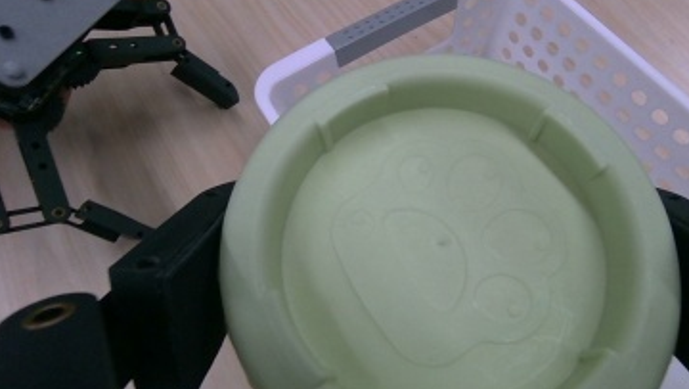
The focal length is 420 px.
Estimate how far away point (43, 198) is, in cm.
19.5
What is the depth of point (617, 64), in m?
0.216
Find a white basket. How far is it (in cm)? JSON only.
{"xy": [521, 25], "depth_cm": 25.9}
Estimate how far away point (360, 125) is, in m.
0.086
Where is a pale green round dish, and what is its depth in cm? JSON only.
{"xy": [448, 259], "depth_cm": 7.5}
